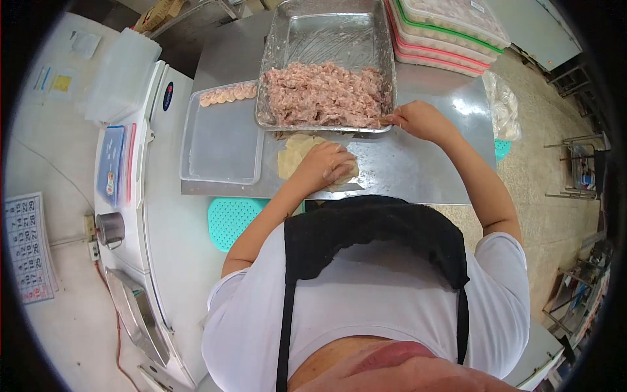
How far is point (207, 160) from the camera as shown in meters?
0.572

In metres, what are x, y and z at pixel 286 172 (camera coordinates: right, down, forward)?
(-0.068, -0.068, 0.512)

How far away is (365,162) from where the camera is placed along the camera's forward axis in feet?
1.578

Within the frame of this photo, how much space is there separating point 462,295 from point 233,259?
37.1 cm

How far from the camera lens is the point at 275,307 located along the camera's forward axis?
18.1cm

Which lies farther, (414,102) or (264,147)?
(264,147)

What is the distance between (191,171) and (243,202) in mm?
288

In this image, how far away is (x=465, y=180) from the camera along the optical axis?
28.2cm

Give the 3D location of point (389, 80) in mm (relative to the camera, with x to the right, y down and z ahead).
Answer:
(181, -278, 390)

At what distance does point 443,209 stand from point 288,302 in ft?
4.624

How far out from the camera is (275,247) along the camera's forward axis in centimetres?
25.2

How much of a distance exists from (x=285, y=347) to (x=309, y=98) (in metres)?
0.451

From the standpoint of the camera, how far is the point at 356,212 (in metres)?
0.276

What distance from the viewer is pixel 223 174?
56.5cm

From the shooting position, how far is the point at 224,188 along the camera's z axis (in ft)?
1.842

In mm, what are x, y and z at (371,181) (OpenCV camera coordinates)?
(146, -42, 479)

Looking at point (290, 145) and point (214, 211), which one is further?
point (214, 211)

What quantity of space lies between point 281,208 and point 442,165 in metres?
0.424

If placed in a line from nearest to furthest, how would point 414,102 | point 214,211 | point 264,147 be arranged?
point 414,102 → point 264,147 → point 214,211

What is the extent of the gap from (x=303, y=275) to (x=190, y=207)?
882mm

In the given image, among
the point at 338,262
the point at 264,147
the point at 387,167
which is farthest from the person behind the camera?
the point at 264,147

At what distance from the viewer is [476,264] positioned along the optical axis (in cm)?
16.8
